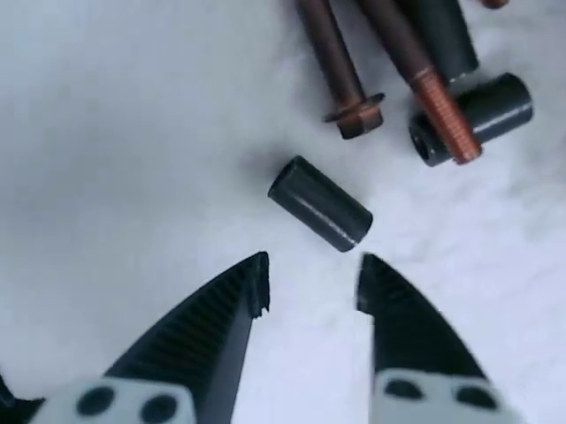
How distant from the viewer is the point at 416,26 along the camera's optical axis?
0.389 feet

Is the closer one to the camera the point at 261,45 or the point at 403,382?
the point at 403,382

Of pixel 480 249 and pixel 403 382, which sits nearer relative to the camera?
pixel 403 382

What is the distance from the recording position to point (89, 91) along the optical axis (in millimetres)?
132

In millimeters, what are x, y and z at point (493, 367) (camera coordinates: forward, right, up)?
(176, 89, -68)

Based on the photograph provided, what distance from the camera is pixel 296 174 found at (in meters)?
0.13

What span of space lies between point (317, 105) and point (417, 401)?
3.84 inches

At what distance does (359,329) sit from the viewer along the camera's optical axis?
6.50 inches

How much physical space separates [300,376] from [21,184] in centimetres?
13.0

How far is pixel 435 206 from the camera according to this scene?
15.2 centimetres

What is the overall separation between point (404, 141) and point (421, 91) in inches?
0.98

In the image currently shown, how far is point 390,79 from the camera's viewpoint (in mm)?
137

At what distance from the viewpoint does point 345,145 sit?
0.468 ft

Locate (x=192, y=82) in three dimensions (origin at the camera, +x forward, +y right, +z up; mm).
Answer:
(133, -33, 43)

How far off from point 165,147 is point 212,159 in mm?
16

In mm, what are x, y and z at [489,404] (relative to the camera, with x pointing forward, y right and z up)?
(74, 37, -36)

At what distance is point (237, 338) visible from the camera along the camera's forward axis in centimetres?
10.5

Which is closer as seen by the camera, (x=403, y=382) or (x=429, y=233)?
(x=403, y=382)

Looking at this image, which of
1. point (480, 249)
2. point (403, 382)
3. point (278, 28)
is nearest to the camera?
point (403, 382)

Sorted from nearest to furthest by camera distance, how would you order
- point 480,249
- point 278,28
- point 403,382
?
point 403,382, point 278,28, point 480,249

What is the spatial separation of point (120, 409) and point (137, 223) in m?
0.09

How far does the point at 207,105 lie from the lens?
0.14 m

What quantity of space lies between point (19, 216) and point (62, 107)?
0.141 feet
